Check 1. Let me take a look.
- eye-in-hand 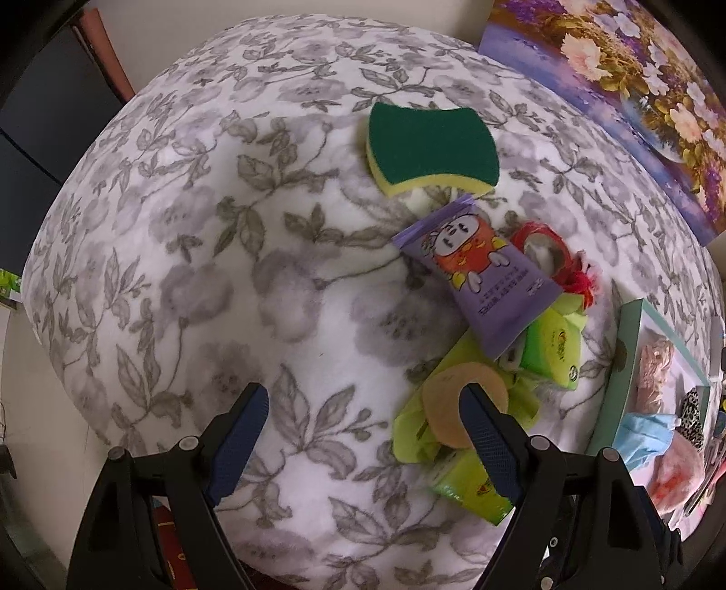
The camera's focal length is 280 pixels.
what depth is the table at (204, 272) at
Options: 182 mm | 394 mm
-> 182 mm
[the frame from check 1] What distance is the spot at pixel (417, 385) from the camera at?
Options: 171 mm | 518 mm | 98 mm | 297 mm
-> 171 mm
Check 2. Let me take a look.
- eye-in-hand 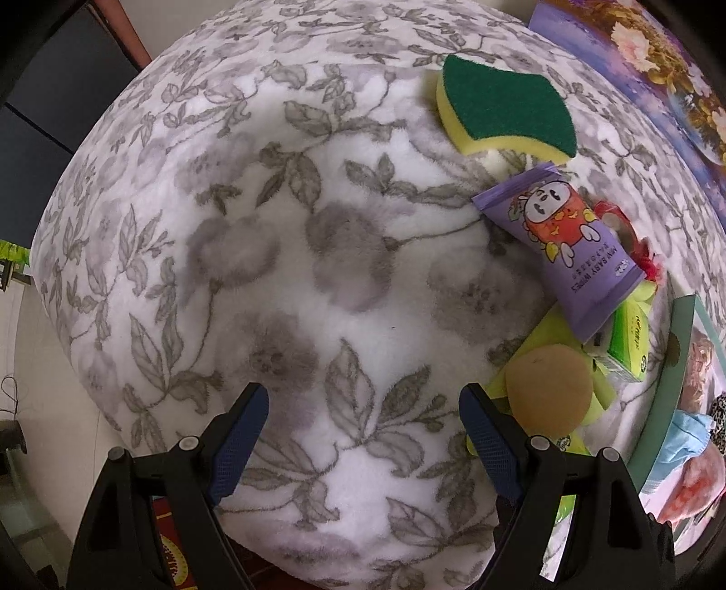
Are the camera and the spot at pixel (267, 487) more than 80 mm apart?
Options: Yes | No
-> Yes
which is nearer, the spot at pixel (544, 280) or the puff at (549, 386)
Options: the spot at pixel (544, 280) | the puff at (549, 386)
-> the puff at (549, 386)
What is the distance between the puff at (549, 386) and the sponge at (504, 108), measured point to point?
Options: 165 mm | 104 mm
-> 165 mm
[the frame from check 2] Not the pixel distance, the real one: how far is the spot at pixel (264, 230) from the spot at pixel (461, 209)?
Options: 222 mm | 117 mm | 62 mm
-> 117 mm
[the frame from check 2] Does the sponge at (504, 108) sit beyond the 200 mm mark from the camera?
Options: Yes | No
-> No
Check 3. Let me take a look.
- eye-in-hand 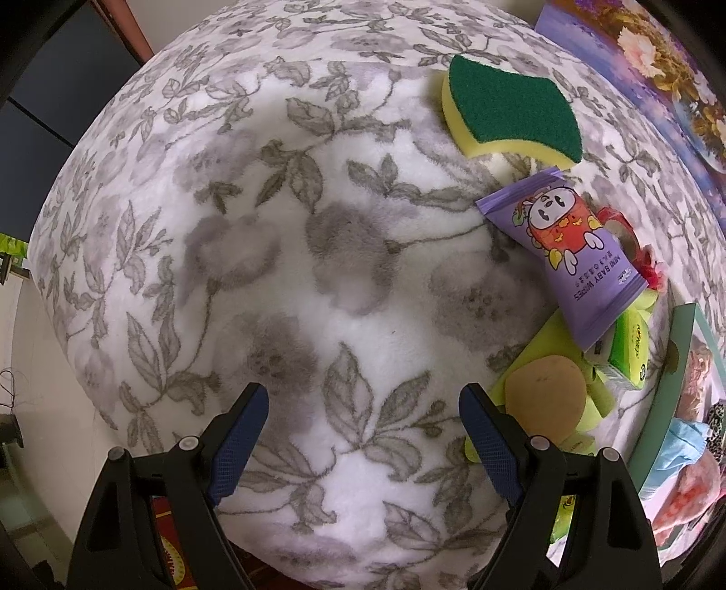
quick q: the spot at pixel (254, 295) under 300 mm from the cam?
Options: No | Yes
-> Yes
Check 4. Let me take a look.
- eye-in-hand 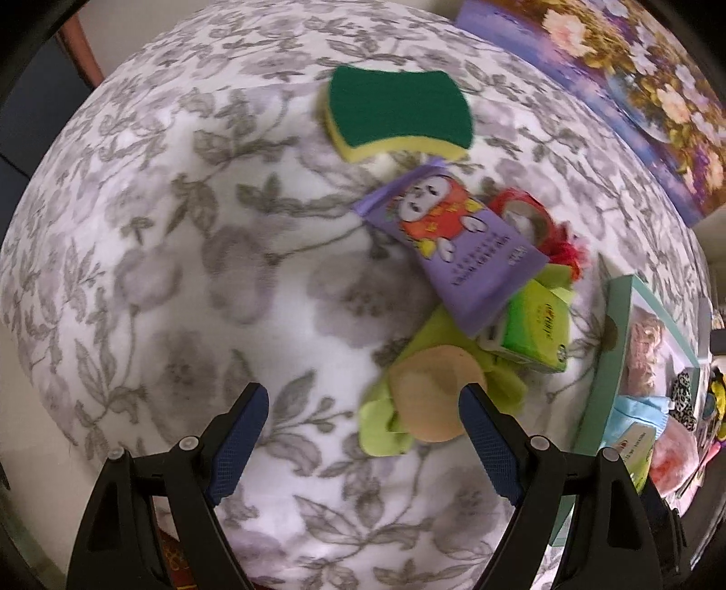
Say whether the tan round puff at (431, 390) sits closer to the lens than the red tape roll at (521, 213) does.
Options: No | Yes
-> Yes
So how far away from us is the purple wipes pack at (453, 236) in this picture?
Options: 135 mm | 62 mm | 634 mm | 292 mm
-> 135 mm
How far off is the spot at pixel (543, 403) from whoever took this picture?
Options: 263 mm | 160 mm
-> 160 mm
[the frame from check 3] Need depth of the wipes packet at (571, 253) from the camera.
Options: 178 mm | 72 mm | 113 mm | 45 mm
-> 113 mm
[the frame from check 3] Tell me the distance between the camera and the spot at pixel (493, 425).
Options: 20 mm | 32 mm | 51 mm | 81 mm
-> 81 mm
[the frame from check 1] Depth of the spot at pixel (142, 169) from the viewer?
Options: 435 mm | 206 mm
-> 206 mm
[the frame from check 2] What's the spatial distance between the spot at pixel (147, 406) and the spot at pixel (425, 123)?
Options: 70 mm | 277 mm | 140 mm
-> 277 mm
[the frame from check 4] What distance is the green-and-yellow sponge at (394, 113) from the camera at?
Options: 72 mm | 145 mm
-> 145 mm
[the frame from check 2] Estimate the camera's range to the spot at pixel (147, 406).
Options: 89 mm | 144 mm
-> 144 mm
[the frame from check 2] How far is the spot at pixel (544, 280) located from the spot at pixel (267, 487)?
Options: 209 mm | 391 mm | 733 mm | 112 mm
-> 209 mm
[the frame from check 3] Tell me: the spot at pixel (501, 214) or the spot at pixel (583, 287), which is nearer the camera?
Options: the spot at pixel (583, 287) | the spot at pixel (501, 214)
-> the spot at pixel (583, 287)
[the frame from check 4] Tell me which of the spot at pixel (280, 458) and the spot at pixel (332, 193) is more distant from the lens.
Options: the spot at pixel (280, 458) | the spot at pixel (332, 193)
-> the spot at pixel (332, 193)
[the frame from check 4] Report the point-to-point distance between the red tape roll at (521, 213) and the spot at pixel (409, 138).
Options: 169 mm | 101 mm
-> 101 mm
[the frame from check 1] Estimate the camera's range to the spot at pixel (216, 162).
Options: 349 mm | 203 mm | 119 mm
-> 203 mm
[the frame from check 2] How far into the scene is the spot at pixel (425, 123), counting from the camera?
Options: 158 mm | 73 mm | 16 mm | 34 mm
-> 158 mm
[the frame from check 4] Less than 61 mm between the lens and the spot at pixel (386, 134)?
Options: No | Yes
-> No
